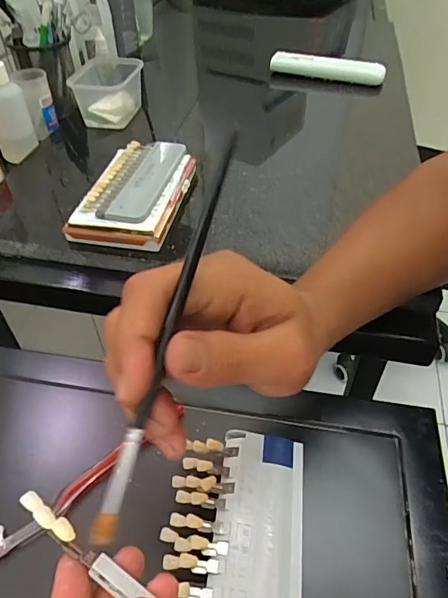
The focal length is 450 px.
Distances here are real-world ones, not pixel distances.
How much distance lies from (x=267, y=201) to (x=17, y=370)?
301 mm

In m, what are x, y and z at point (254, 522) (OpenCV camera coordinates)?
(0.021, 0.153, 0.309)

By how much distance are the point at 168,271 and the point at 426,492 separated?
0.277m

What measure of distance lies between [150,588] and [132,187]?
0.357 metres

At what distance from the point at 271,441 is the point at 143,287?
8.15 inches

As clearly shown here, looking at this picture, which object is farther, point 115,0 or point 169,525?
point 115,0

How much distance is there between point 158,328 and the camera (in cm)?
18.7

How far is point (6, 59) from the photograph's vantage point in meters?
0.696

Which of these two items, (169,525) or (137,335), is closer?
(137,335)

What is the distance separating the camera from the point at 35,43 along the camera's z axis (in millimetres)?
606

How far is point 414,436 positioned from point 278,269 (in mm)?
180

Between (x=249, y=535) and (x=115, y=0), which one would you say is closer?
(x=249, y=535)

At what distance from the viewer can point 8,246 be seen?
447 millimetres

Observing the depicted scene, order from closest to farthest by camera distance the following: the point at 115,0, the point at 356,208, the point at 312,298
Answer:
1. the point at 312,298
2. the point at 356,208
3. the point at 115,0

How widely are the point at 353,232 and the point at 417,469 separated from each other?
0.624 feet

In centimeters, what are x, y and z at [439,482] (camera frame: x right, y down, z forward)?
(16.5, 14.0, 34.4)

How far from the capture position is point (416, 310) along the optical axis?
38.5 centimetres

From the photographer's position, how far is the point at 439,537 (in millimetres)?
316

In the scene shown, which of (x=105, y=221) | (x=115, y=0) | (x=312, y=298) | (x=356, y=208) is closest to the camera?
(x=312, y=298)

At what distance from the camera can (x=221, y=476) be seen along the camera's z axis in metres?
0.328

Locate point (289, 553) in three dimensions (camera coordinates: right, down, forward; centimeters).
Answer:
(4.4, 17.0, 30.1)

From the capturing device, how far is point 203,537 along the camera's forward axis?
299mm

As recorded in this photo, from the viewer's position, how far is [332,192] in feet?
1.646
